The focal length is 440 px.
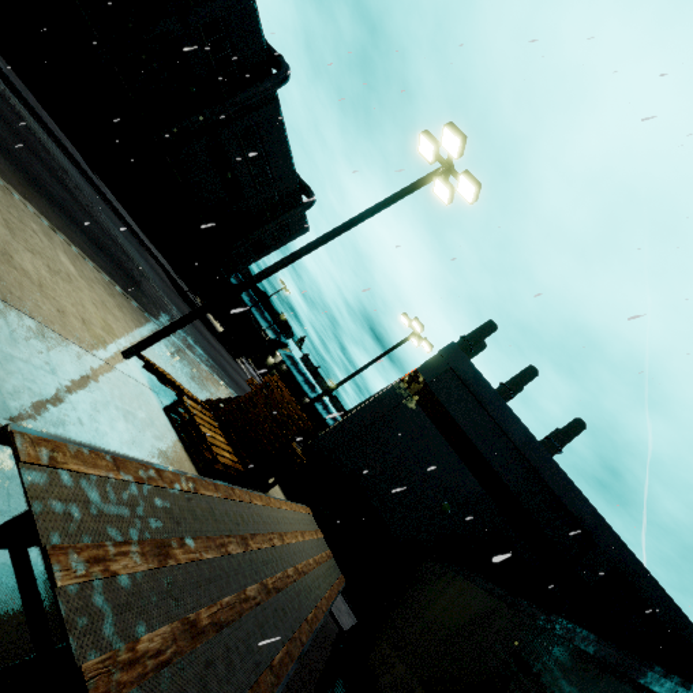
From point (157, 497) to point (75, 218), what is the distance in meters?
17.4

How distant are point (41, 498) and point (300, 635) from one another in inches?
154

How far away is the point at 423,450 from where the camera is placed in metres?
20.1

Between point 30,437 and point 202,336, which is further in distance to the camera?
point 202,336

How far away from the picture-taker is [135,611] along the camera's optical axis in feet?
8.27

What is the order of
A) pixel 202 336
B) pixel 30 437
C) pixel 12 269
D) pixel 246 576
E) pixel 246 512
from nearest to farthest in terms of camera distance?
pixel 30 437 → pixel 246 576 → pixel 246 512 → pixel 12 269 → pixel 202 336

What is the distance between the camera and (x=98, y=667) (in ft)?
6.66

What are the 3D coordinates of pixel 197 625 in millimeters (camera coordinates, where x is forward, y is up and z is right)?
(3023, -1920, -1006)

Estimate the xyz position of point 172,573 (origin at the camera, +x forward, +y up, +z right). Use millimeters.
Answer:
(3134, -1609, -1206)

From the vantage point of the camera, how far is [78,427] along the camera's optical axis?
654cm

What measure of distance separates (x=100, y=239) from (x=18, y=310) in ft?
45.7

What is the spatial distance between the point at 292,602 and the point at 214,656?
8.97ft

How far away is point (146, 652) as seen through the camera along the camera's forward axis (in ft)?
7.83

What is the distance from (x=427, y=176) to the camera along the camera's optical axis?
39.6ft

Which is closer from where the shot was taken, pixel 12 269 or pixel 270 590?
pixel 270 590

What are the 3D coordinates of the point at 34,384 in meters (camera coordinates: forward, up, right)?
(6.23, -0.52, -4.16)

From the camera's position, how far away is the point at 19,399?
18.6 ft

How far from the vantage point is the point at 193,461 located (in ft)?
34.0

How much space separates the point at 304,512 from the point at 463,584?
4004mm

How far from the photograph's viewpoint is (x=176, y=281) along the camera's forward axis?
39536mm

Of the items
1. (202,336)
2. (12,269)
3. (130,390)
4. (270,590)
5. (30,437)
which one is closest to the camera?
(30,437)

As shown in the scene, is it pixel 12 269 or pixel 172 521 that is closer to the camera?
pixel 172 521

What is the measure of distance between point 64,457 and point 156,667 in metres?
1.28
